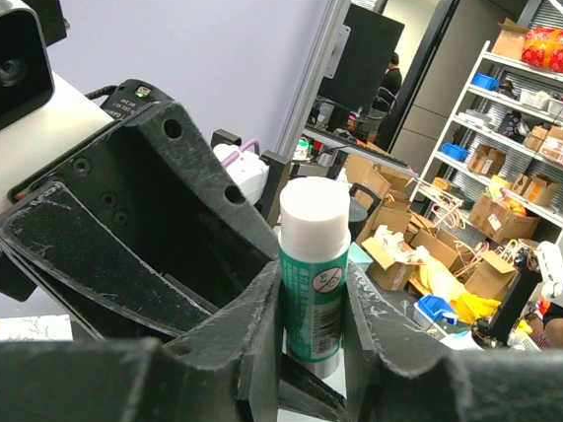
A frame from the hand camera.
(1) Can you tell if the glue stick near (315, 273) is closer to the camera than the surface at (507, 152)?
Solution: Yes
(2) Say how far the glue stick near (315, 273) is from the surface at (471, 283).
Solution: 3.4 m
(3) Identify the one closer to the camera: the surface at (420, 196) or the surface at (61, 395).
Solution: The surface at (61, 395)
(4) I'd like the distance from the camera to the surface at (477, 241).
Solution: 3.6 m
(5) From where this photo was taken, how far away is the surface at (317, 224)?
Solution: 0.1 m
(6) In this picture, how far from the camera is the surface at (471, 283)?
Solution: 3.1 m
